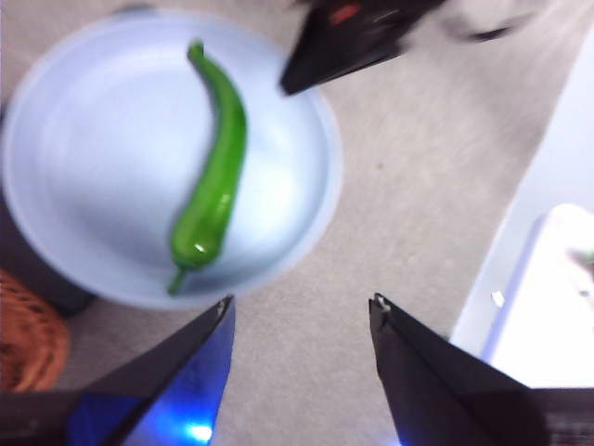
At what distance from the camera does the surface at x=477, y=171 appear?
a. 41.1 cm b. 69.2 cm c. 116.4 cm d. 195.8 cm
a

Let me know how far beyond the surface at x=31, y=107 the surface at x=207, y=123 sits along the viewing direction.
a. 2.6 cm b. 4.7 cm
b

I'm trying to figure out if the plate at x=84, y=203 or the surface at x=237, y=402 is closer to the camera. Which?
a. the surface at x=237, y=402 b. the plate at x=84, y=203
b

Range to the pepper at x=215, y=176?
a. 55.7 cm b. 26.0 cm
b

